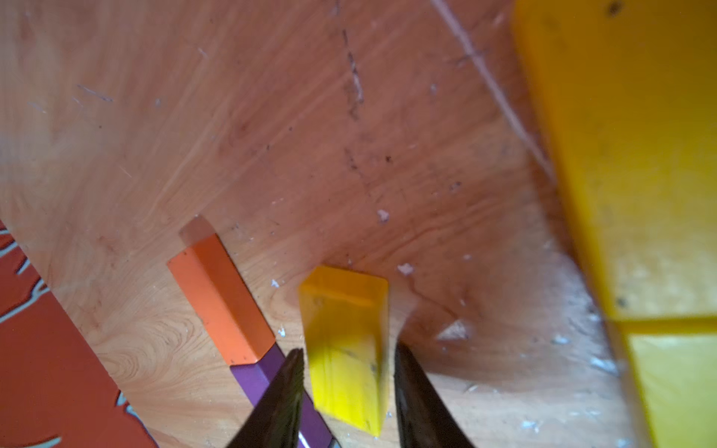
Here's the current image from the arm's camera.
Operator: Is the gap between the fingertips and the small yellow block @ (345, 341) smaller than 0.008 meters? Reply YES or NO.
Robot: NO
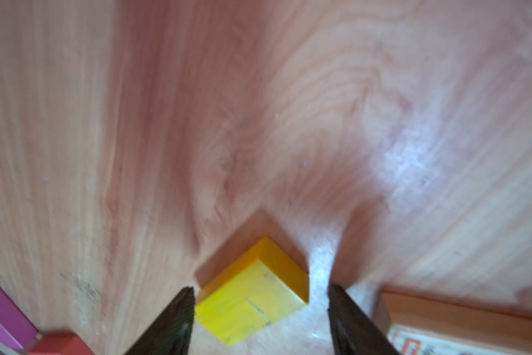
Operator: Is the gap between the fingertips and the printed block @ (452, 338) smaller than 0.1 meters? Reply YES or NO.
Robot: YES
